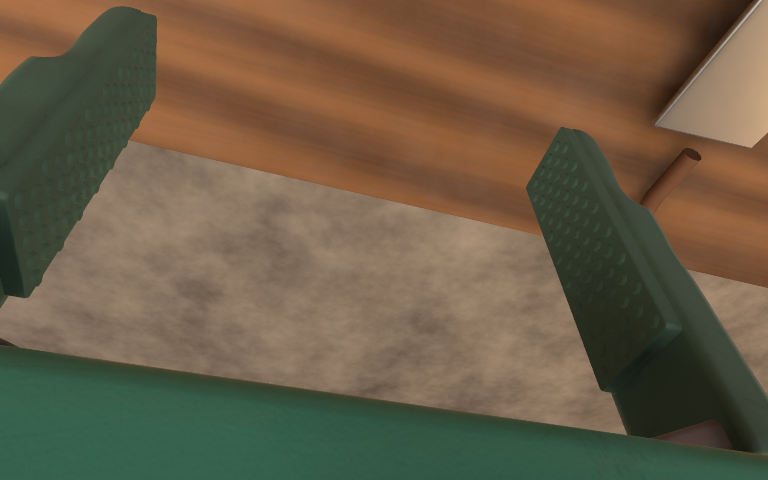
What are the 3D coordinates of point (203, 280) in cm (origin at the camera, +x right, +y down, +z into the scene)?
(-52.3, 11.7, 155.3)

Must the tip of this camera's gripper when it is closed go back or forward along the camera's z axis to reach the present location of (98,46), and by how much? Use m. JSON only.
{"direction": "back", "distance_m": 0.036}

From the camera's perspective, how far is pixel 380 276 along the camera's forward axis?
5.076 feet

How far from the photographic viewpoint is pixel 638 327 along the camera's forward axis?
0.101 m

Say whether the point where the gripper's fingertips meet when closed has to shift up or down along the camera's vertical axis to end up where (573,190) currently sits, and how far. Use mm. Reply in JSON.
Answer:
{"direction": "down", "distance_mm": 21}

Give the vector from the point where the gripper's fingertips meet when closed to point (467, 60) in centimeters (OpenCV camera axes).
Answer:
(5.5, -7.2, 17.4)

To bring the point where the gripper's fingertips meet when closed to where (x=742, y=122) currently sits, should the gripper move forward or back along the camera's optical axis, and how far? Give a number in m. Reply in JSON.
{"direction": "forward", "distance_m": 0.178}

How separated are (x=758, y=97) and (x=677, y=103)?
4.3cm

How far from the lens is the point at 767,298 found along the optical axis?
5.323 ft

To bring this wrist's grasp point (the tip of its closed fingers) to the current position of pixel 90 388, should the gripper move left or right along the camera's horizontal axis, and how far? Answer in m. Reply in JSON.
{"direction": "left", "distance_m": 0.019}

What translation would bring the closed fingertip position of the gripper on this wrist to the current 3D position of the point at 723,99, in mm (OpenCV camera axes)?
(200, -47, 166)

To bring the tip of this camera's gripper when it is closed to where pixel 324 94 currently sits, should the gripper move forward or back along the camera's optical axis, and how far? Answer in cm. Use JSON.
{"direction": "forward", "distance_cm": 18.8}

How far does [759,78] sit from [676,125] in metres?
0.046

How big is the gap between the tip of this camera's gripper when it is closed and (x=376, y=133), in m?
0.210

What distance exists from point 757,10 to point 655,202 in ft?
0.436

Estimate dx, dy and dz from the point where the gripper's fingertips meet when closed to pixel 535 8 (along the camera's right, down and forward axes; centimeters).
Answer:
(8.9, -9.4, 15.5)

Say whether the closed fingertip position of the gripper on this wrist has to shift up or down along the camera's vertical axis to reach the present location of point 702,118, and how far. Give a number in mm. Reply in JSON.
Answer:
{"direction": "up", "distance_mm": 39}

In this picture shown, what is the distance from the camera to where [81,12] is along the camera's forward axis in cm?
29.7

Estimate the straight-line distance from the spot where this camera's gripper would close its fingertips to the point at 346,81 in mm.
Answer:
194

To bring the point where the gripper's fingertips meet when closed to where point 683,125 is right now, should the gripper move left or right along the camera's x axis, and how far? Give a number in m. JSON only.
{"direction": "right", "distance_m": 0.186}
